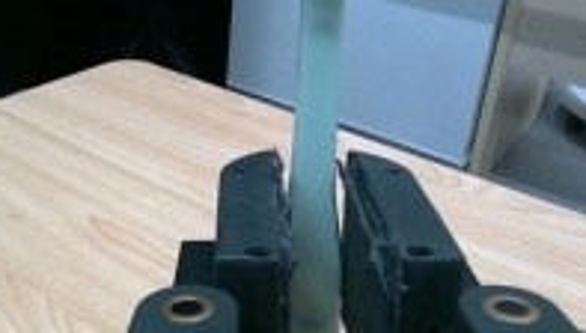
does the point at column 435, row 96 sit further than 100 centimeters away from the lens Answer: Yep
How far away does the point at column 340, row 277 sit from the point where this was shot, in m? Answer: 0.101 meters
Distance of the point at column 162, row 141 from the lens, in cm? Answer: 42.2 centimeters
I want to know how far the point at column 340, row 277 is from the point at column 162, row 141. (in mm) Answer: 336 millimeters
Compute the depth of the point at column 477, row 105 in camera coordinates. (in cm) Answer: 151.9 centimeters
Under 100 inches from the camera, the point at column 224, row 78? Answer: Yep
